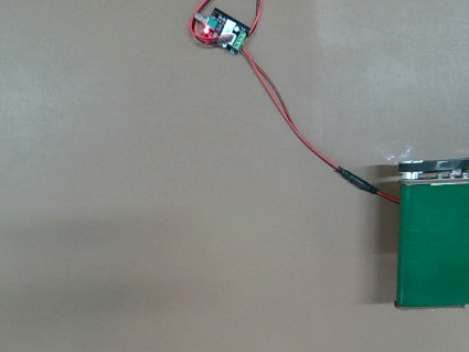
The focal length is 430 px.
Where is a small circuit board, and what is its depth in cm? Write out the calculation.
Position in the image: (225, 24)
Edges: (207, 21), (243, 41)
Apparent size = √((243 - 207)² + (41 - 21)²) = 41 px
True size ≈ 4.8 cm
Depth = focal length × true size / apparent size = 430 × 4.8 / 41 = 50.3 cm
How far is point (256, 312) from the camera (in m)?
0.60
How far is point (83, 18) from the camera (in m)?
0.51
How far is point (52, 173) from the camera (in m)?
0.56
